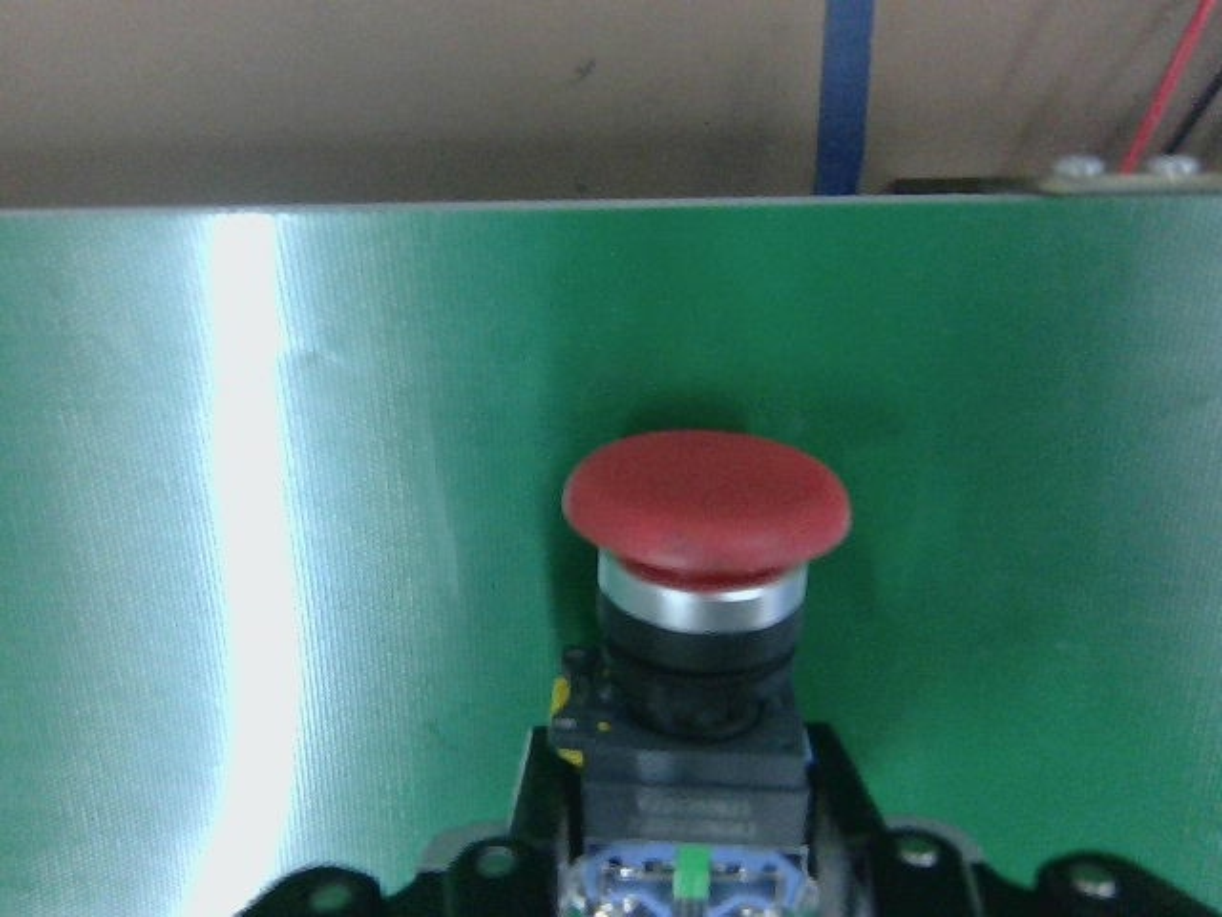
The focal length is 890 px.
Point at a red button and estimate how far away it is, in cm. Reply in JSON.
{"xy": [697, 507], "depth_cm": 12.6}
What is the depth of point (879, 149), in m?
0.19
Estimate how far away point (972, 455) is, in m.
0.14
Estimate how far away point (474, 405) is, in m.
0.14
